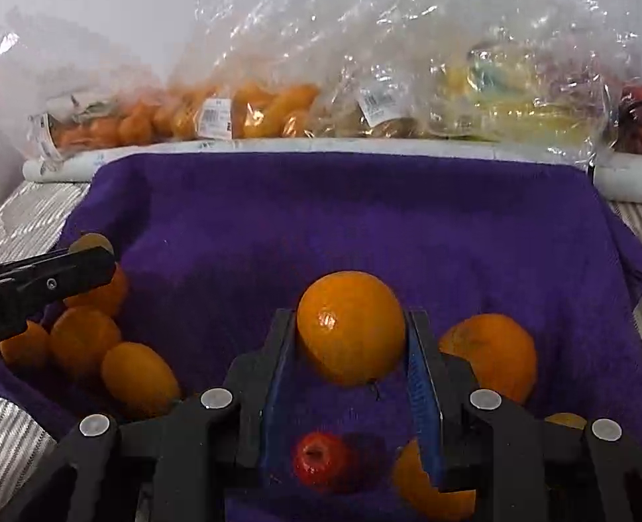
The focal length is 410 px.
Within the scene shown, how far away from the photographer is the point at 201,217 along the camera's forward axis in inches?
10.99

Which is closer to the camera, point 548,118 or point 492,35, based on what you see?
point 548,118

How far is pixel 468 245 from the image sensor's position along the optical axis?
212 millimetres

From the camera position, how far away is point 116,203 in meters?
0.275

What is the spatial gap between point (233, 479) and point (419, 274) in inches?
6.17

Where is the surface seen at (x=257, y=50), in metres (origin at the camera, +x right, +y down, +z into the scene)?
(-0.061, -0.188, 0.331)

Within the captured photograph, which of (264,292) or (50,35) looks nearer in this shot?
(264,292)

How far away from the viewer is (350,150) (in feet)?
0.813

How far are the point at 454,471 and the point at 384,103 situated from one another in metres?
0.262

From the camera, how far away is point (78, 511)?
4.9 centimetres

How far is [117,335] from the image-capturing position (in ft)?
0.632

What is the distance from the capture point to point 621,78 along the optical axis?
0.207 m

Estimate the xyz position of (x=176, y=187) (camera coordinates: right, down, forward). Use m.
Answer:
(-0.110, -0.053, 0.291)

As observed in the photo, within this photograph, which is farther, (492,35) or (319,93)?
(319,93)

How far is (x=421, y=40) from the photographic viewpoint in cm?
27.3

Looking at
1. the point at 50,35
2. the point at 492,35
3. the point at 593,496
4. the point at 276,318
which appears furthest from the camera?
the point at 50,35

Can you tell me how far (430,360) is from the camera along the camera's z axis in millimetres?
93

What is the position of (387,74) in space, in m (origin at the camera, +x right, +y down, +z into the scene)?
(0.047, -0.134, 0.270)

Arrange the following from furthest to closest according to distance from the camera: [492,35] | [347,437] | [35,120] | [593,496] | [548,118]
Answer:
[35,120] > [492,35] > [548,118] > [347,437] > [593,496]

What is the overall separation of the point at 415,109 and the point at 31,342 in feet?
0.939

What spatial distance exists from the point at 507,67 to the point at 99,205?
307mm

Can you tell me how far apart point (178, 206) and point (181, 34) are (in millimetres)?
241

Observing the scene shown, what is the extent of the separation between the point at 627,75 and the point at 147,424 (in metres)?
0.331
